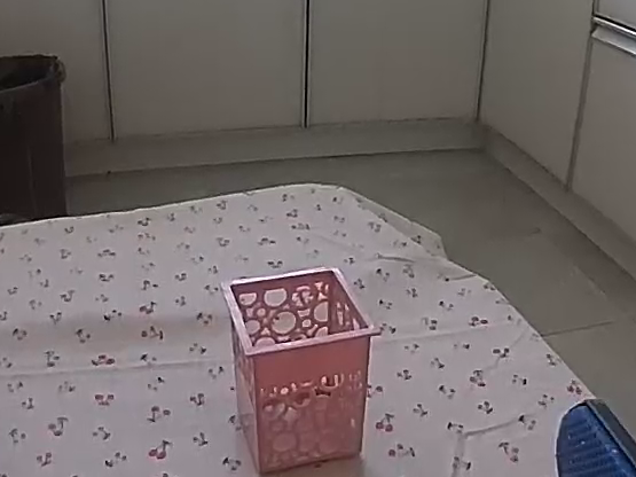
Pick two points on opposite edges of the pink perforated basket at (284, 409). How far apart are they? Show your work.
Real span ≈ 12.2 cm
Edges: (295, 272), (315, 462)
Span in pixels = √((315 − 295)² + (462 − 272)²) = 191 px
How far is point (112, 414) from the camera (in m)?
0.471
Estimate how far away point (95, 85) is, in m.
1.368
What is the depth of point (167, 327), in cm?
55.8
